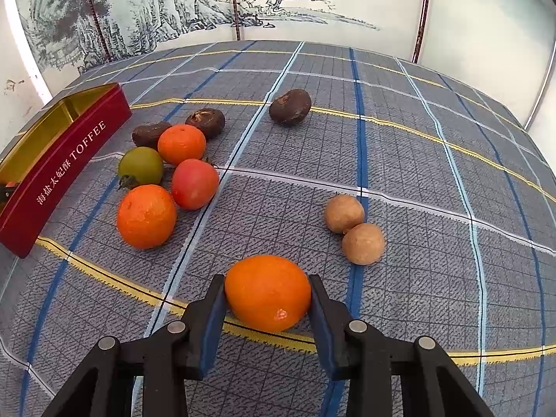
1. If the orange at (267,292) were picked up and set down right beside the green tomato at (141,166), would it have moved mostly toward the camera or away from the camera?
away from the camera
2. If the picture were rotated 90 degrees to the left, would the orange at (267,292) sit below or above the green tomato at (141,166)?
above
3. If the orange at (267,292) tows the green tomato at (141,166) behind it, which way is the pair heading in the image, left or right?
right
4. Drag the checked cloth at (443,189) horizontally toward the nearest side edge of the frame. Which of its sides is at the front, left or right?
right
5. Subtracting the camera distance of the orange at (267,292) from that of the green tomato at (141,166), is the result positive or negative?
positive
